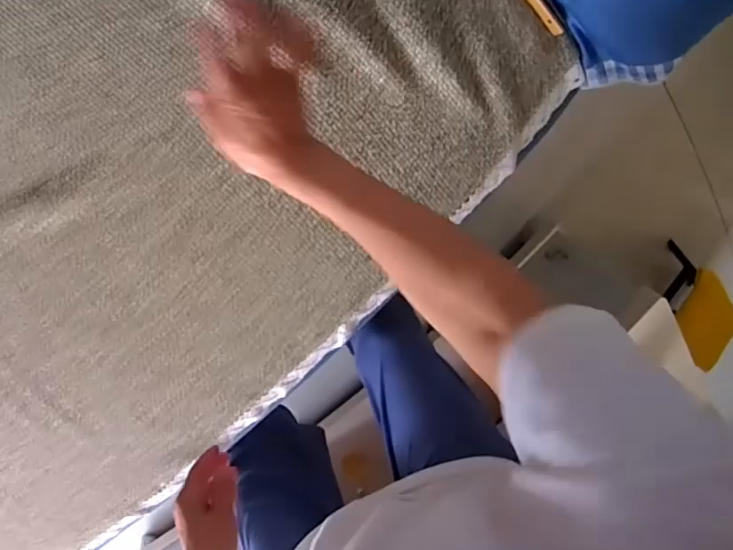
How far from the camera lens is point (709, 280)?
1142 millimetres

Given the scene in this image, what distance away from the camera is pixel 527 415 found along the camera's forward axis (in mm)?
286

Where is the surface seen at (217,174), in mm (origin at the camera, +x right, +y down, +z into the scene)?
(-146, -98, 514)

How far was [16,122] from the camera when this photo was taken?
0.444 metres

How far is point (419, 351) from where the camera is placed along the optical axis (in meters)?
0.628

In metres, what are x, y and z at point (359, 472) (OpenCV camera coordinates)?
(-0.005, 0.494, 1.305)

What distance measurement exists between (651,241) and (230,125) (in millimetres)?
1301

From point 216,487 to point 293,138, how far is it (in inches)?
12.53

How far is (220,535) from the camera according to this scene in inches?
17.29

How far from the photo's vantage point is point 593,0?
1.548 feet

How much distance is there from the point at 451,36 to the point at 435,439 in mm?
428

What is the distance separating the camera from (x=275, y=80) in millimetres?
436

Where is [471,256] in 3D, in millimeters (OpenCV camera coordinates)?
(72, -11, 372)

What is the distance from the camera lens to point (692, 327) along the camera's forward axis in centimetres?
119.6

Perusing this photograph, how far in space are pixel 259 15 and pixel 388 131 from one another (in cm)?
17.3

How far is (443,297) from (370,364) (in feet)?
1.065

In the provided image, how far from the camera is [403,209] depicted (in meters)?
0.409
